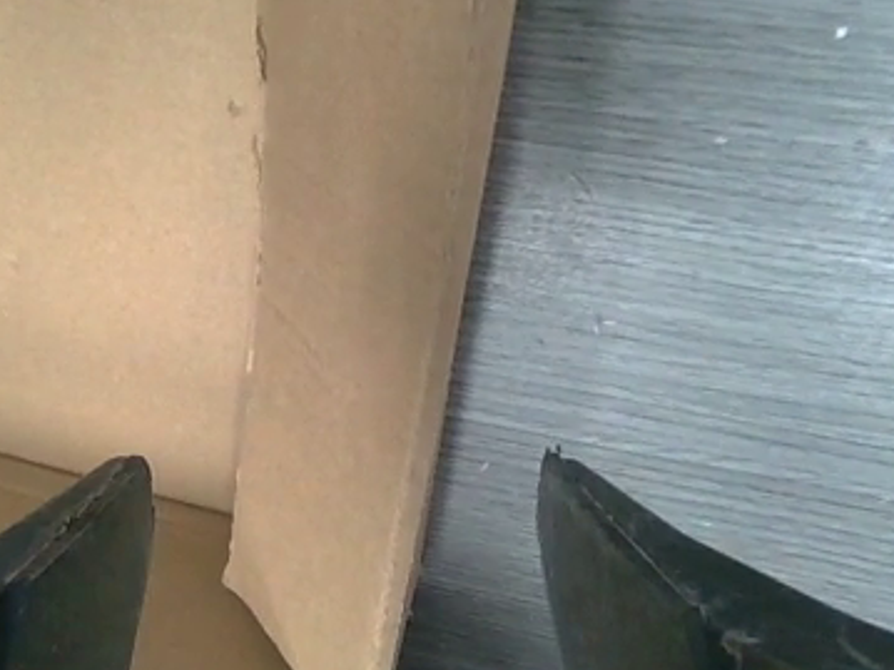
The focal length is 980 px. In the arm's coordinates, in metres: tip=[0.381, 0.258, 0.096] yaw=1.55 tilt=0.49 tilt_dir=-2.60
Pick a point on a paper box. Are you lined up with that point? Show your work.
Paper box: at (33, 95)
Going straight down, the gripper lands at: (380, 389)
Gap right in the image ~ -0.092 m
Gap up in the image ~ 0.038 m
Image right, in the arm's axes = (cos(yaw), sin(yaw)) = (cos(1.55), sin(1.55)) = (0.021, 1.000)
Image up, in the arm's axes = (-sin(yaw), cos(yaw)) = (-1.000, 0.021)
Move = gap right * image right + gap up * image up = -0.092 * (0.021, 1.000) + 0.038 * (-1.000, 0.021) = (-0.040, -0.091) m
Goal = tip + move = (0.381, 0.258) + (-0.040, -0.091) = (0.341, 0.167) m
Length of the move = sqrt((-0.040)**2 + (-0.091)**2) = 0.099 m
Lined up (within 0.02 m)? 0.099 >= 0.02, so no
